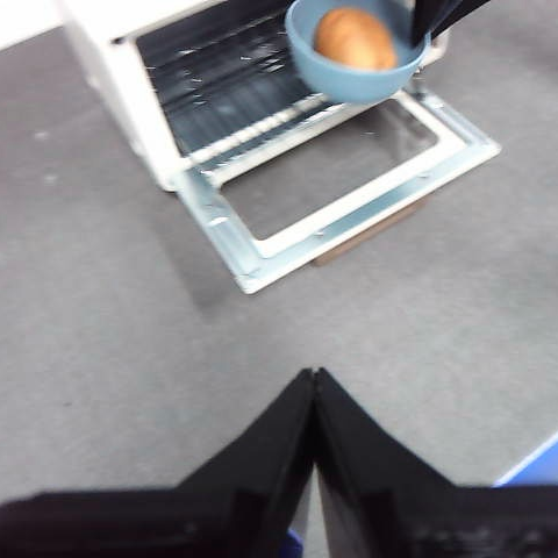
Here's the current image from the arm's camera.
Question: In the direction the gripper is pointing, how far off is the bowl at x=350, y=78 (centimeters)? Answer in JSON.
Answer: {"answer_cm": 34.9}

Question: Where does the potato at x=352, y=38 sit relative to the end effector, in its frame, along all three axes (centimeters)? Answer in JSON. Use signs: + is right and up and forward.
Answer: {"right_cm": 3.1, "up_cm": 10.4, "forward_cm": 37.2}

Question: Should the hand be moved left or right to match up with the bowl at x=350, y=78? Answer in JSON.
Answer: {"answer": "right"}

